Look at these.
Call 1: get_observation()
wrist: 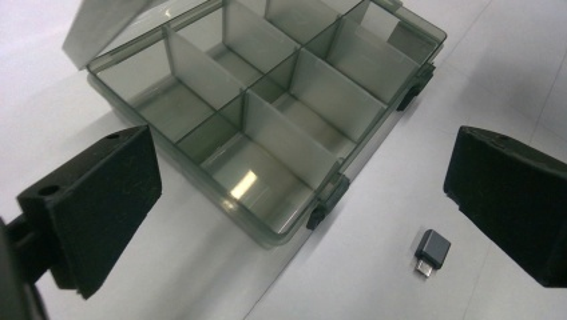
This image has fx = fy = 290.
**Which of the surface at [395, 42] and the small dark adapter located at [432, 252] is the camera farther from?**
The surface at [395, 42].

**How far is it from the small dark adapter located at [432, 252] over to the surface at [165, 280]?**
14.6 centimeters.

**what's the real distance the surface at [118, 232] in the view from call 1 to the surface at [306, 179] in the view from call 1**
11.6 centimeters.

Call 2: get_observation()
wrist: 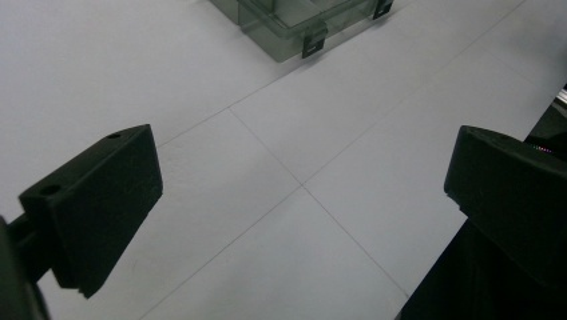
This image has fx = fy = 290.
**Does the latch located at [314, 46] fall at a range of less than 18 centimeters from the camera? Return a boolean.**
False

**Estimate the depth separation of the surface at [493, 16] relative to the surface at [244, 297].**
20.8 centimeters.

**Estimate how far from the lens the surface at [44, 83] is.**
23.2 centimeters.

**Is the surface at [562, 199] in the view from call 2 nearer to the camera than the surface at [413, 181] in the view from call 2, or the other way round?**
The surface at [562, 199] in the view from call 2.

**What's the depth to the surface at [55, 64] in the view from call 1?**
19.0 centimeters.

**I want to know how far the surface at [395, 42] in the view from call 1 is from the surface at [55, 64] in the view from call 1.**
24.5 centimeters.

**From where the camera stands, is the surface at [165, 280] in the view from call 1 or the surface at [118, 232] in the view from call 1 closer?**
The surface at [118, 232] in the view from call 1.

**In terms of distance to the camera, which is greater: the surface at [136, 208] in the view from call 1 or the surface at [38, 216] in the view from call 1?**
The surface at [136, 208] in the view from call 1.

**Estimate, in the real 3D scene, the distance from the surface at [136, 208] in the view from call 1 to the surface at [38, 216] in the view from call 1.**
2.5 centimeters.

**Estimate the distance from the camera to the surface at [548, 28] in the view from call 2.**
39.7 centimeters.

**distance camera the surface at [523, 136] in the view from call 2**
29.3 centimeters.

